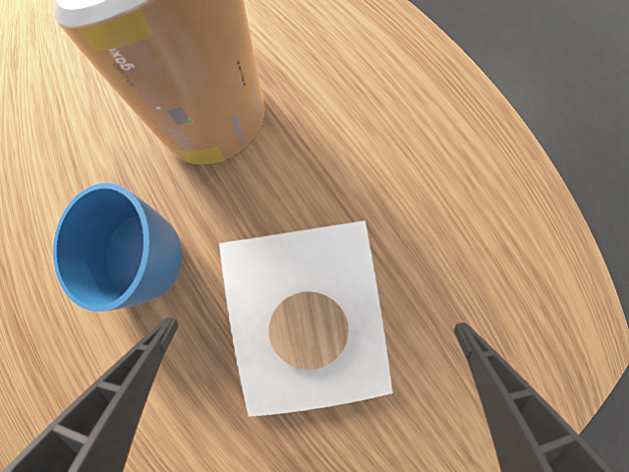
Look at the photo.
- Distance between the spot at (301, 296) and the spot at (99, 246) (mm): 119 millimetres
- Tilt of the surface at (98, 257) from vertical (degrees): 6 deg
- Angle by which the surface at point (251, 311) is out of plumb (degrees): 90 deg
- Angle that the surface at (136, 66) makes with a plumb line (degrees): 0 deg
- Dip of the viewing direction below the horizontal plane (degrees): 81 deg
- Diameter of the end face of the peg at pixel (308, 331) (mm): 38 millimetres
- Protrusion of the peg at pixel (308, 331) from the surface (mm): 6 millimetres
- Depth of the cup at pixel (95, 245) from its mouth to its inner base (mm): 42 millimetres
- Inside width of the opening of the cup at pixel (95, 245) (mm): 54 millimetres
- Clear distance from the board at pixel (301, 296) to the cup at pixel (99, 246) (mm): 24 millimetres
